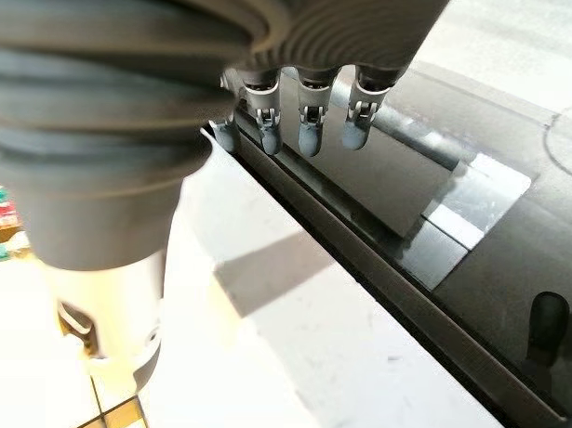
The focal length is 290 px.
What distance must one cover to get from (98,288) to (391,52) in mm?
91

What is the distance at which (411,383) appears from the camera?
10.6 centimetres

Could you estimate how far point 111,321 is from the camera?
65mm

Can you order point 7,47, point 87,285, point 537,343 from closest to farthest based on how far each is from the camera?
point 7,47 → point 87,285 → point 537,343

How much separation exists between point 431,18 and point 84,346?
4.52 inches

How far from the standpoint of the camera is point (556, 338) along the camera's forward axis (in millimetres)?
150

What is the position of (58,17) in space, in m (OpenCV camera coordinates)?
(-0.027, -0.024, 0.034)

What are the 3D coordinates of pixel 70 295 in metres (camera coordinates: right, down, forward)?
(-0.045, 0.017, 0.059)

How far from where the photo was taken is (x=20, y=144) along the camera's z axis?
43 millimetres

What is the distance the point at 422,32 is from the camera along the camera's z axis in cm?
7.6

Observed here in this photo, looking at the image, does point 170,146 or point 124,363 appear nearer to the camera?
point 170,146

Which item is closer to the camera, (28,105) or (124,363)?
(28,105)

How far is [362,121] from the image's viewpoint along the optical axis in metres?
0.15

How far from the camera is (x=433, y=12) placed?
0.07 m

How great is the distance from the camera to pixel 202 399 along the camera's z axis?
0.394 feet

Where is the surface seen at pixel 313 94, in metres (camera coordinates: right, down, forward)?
(0.013, -0.057, 0.144)

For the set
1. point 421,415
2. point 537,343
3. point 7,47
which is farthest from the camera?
point 537,343

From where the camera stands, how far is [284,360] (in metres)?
0.11

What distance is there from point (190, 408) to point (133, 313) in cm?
8.2

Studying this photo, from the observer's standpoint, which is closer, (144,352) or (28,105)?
(28,105)

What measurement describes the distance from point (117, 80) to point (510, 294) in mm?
211

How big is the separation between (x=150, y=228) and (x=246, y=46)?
0.126 ft

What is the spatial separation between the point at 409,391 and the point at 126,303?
9.9 centimetres
